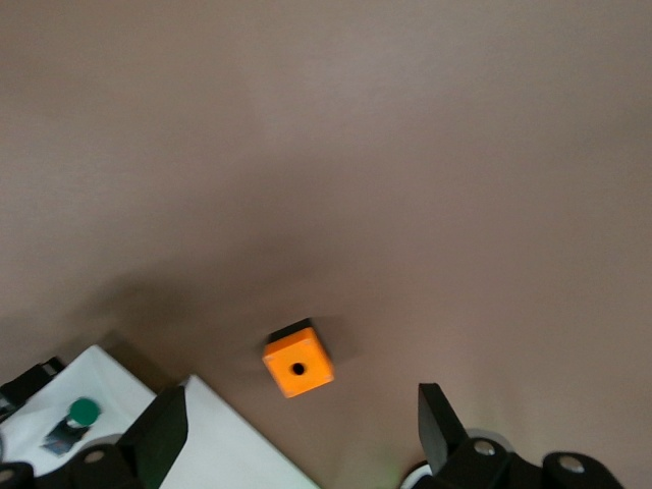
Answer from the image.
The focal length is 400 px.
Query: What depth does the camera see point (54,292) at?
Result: Looks like 59.0 cm.
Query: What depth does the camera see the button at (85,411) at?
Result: Looks like 54.0 cm.
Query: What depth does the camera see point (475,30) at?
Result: Looks like 48.9 cm.
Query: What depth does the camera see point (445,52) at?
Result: Looks like 49.7 cm.
